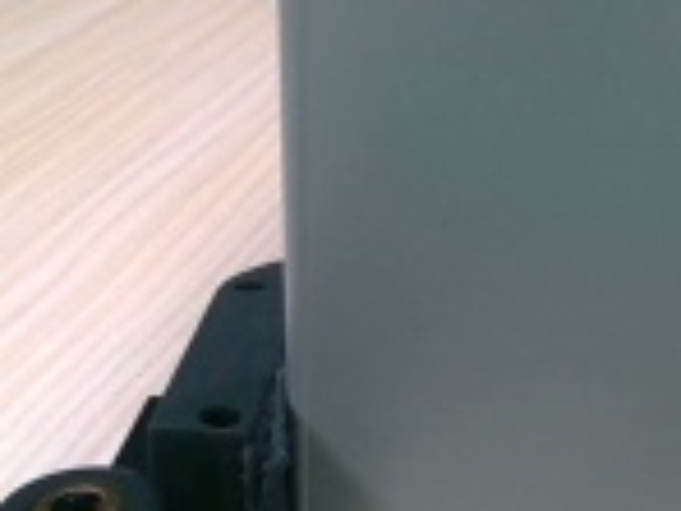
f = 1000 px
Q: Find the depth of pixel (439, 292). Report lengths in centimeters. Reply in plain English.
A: Measured from the camera, pixel (439, 292) is 6.9 cm away.
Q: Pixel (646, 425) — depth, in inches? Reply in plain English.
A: The z-distance from the camera to pixel (646, 425) is 2.8 in.
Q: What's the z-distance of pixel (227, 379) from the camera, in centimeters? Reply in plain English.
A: In this image, the depth of pixel (227, 379) is roughly 8.4 cm.
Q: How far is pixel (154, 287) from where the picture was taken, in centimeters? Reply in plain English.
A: The distance from the camera to pixel (154, 287) is 37.1 cm.
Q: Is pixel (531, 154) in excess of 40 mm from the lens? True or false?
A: true
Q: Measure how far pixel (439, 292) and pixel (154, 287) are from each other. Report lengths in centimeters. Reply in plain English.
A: The 3D distance between pixel (439, 292) and pixel (154, 287) comes to 31.2 cm.
